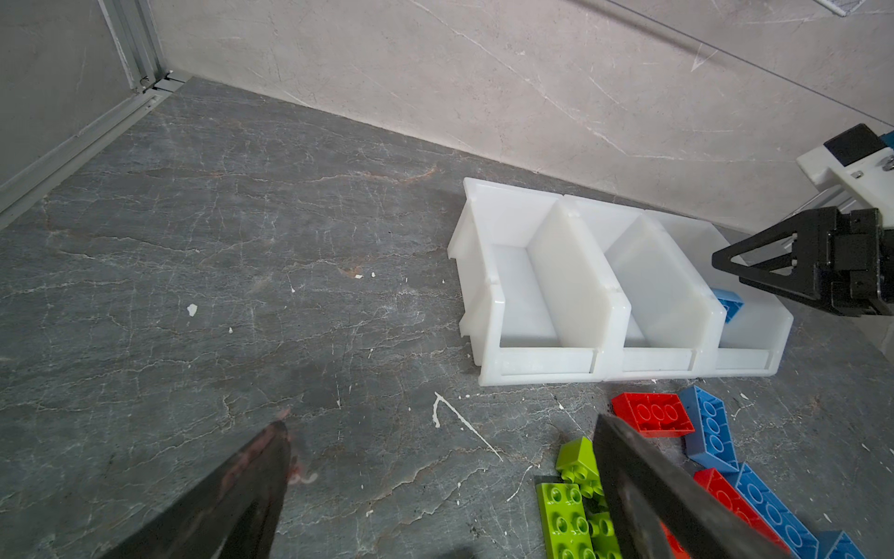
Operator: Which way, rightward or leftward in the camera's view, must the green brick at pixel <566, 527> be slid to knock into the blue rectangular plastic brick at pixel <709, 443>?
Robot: Rightward.
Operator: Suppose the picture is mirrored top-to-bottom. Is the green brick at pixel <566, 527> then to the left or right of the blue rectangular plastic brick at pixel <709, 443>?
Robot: Left.
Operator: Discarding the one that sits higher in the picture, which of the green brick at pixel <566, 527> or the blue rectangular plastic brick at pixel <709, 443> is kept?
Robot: The green brick.
